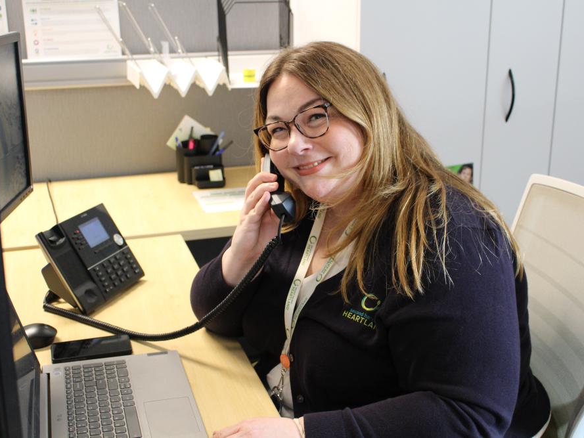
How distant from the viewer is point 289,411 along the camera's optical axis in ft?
3.76

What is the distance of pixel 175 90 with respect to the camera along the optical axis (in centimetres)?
226

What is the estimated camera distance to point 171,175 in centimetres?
230

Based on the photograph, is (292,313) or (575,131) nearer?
(292,313)

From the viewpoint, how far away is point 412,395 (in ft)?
3.01

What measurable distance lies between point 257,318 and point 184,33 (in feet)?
4.68

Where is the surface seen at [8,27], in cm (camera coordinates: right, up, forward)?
(-94, 64, 211)

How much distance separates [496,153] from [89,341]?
1.63m

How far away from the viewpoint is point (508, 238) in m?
1.03

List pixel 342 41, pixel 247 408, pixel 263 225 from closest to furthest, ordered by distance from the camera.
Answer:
pixel 247 408, pixel 263 225, pixel 342 41

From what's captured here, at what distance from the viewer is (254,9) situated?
236cm

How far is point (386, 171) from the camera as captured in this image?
1.08 metres

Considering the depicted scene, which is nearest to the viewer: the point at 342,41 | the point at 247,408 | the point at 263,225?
the point at 247,408

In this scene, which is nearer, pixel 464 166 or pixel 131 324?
pixel 131 324

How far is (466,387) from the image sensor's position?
89 centimetres

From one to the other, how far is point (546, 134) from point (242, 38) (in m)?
1.18

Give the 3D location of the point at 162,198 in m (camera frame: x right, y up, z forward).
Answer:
(-0.41, 0.07, 2.02)

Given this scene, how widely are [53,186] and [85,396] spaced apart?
1.36 metres

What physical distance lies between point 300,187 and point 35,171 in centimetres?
139

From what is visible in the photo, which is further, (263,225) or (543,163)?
(543,163)

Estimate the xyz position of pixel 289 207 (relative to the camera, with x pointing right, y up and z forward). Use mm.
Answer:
(-5, 21, 1205)

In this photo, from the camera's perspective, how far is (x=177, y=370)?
1.07 m

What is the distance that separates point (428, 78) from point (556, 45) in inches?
19.0
